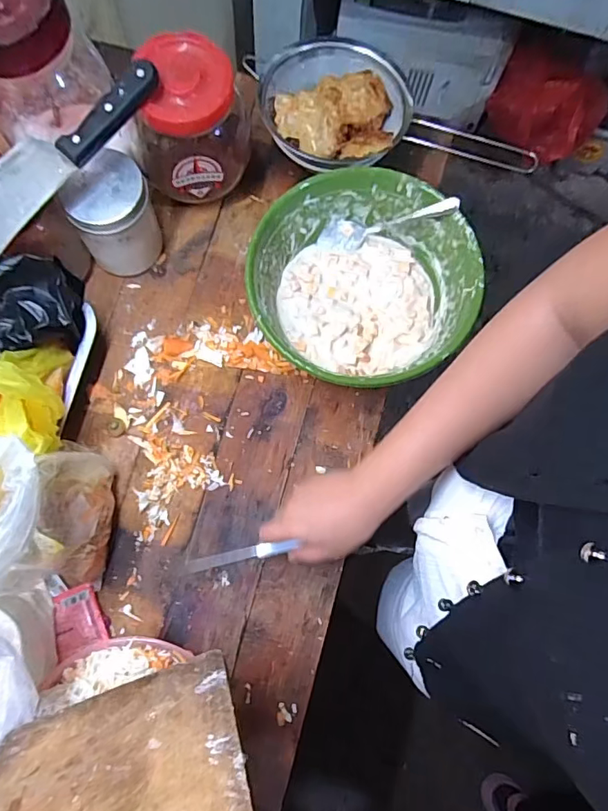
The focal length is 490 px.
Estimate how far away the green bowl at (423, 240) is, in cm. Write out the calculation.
Opposite edges: (244, 278), (484, 278)
True span ≈ 26.7 cm
Span in the image = 484 - 244 = 240 px
Distance from the camera = focal length · true span / span in the image = 490 · 26.7 / 240 = 54.5 cm
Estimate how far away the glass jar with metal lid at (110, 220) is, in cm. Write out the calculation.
Opposite edges: (85, 166), (151, 268)
True span ≈ 13.8 cm
Span in the image = √((151 - 85)² + (268 - 166)²) = 121 px
Distance from the camera = focal length · true span / span in the image = 490 · 13.8 / 121 = 55.9 cm
